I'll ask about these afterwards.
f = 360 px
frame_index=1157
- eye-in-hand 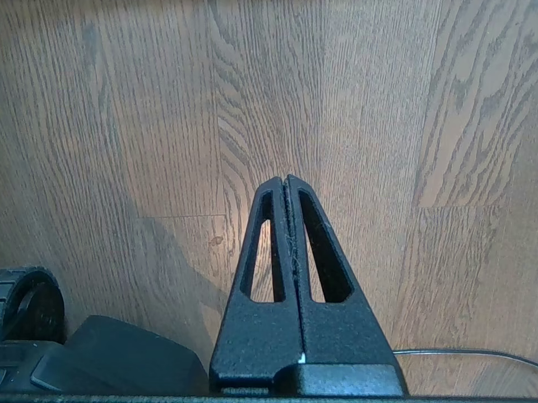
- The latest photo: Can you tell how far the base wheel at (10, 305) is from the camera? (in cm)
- 41.3 cm.
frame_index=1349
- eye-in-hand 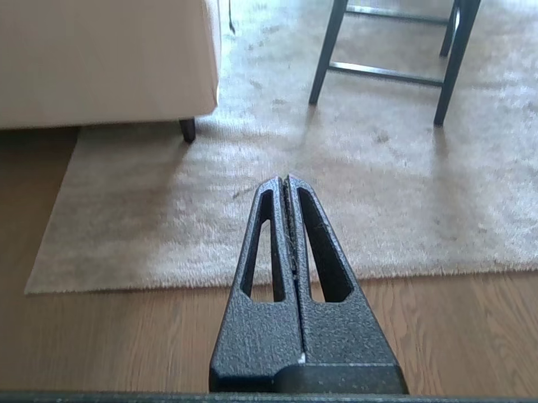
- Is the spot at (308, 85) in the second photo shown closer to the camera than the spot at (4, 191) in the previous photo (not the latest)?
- No.
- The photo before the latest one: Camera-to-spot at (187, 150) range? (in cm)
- 44.5 cm.
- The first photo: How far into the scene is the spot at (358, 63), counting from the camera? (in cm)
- 41.0 cm.
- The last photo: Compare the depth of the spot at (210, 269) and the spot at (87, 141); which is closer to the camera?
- The spot at (210, 269).
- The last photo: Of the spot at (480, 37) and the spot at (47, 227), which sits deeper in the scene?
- The spot at (480, 37).
